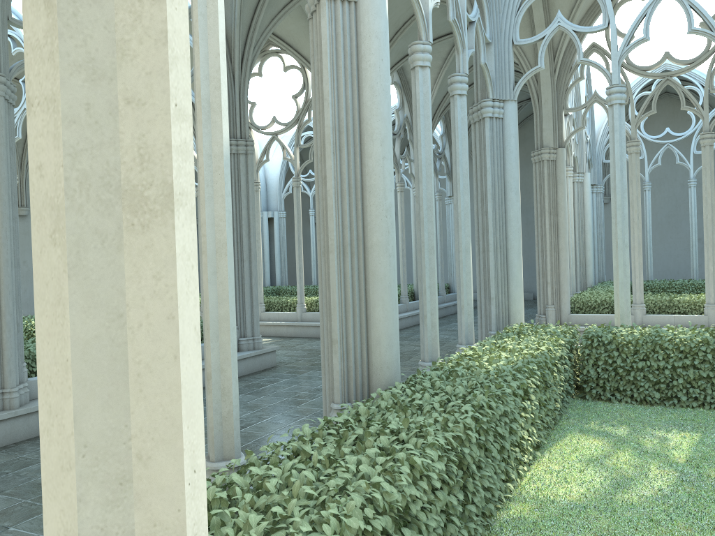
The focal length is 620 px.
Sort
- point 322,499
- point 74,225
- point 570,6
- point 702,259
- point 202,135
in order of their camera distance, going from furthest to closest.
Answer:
point 702,259
point 570,6
point 202,135
point 322,499
point 74,225

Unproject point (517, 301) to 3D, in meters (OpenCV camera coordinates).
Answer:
(2.28, 0.47, 8.81)

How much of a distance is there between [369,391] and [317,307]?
11.4 metres

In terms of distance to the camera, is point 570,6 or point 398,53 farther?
point 398,53

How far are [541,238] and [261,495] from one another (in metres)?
11.2

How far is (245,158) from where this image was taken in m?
10.9

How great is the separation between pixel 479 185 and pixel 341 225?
4.82 m

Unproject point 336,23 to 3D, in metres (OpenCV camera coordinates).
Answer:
(-0.15, -1.83, 4.62)

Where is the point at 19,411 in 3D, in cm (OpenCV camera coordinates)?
(-371, 158, 680)

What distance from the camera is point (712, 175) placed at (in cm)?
1175

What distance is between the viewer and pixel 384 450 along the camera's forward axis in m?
3.58

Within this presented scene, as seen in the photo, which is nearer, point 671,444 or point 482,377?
point 482,377

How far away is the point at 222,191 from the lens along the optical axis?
336 centimetres

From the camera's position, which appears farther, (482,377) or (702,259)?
(702,259)

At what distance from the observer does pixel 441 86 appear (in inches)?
718

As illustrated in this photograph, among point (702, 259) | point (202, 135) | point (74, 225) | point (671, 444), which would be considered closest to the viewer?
point (74, 225)

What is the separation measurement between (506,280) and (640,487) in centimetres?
440

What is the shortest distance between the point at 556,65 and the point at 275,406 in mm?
9126

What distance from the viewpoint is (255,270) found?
10955mm

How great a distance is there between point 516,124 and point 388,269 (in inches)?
198

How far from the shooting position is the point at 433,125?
1905cm

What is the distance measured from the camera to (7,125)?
6.98 metres

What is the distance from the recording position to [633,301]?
12428mm
